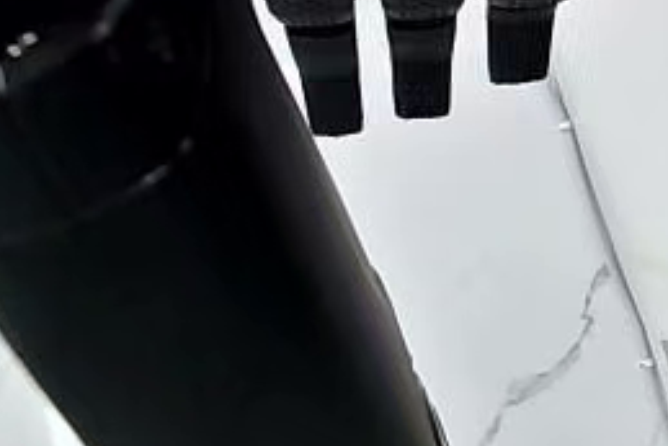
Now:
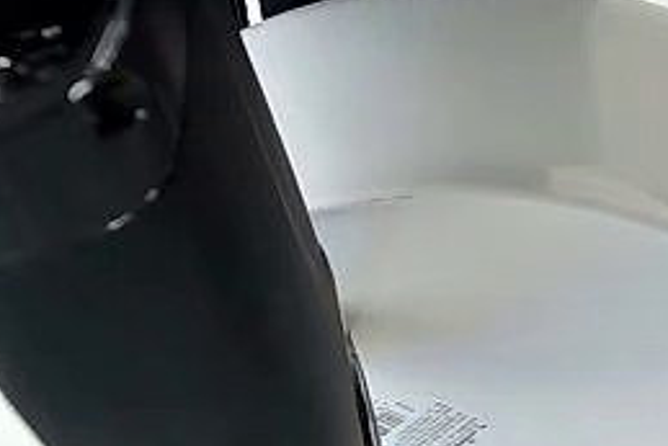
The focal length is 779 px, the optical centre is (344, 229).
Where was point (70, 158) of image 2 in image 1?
on the gripper
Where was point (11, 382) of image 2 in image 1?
on the gripper
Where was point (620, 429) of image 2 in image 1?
out of view
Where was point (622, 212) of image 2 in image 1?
out of view
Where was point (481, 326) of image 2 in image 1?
out of view
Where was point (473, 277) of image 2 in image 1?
out of view
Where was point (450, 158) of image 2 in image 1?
out of view
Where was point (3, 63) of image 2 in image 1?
on the gripper
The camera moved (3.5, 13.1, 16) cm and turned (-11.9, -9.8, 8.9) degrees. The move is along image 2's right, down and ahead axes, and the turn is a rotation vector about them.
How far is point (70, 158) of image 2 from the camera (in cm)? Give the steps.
Same point in image 1: it moves with the camera, so can't triangulate
Estimated depth: about 5.4 cm
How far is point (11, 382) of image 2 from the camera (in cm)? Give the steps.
Same point in image 1: it moves with the camera, so can't triangulate
Estimated depth: about 6.8 cm
